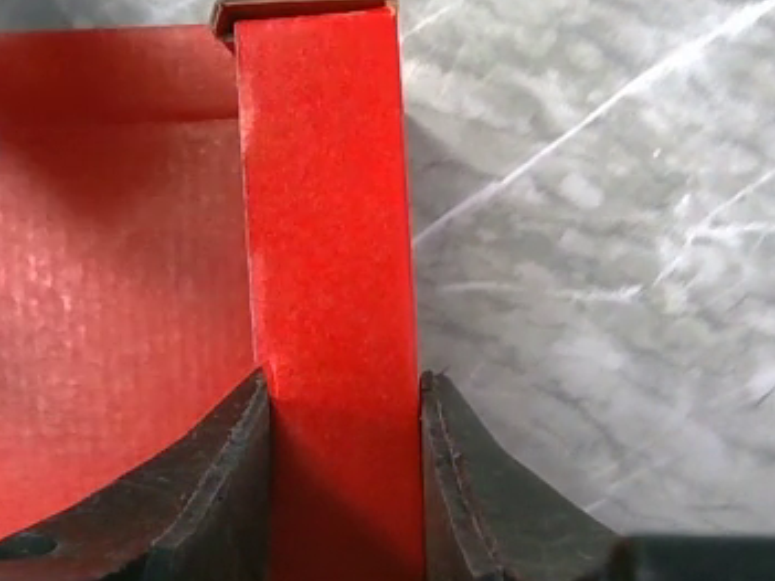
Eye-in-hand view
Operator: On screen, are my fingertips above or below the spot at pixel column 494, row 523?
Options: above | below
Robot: above
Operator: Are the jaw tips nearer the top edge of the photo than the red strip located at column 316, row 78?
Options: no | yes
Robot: no
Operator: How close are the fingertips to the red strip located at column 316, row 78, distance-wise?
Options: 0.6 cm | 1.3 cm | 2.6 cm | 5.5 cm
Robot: 5.5 cm
